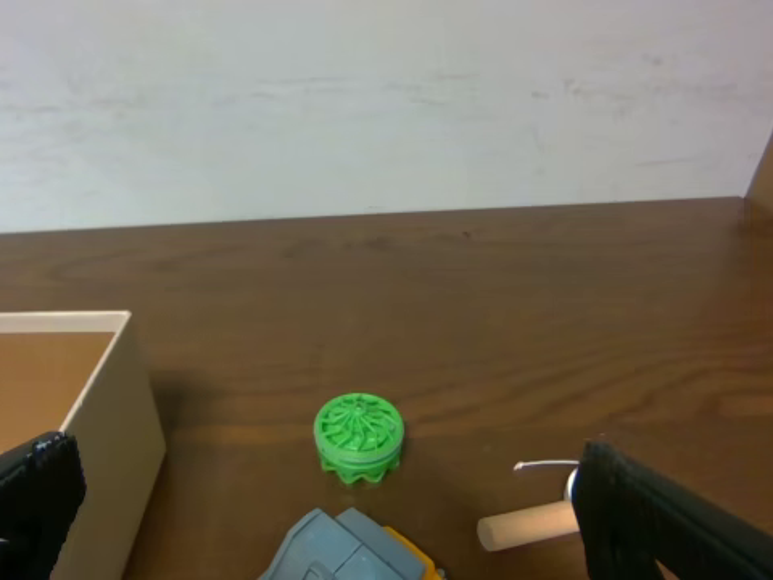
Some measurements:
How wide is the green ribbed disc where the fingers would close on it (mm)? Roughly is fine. approx. 47 millimeters
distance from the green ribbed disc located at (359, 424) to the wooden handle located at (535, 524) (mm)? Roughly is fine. approx. 101 millimeters
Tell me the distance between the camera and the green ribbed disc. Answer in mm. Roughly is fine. approx. 298 millimeters
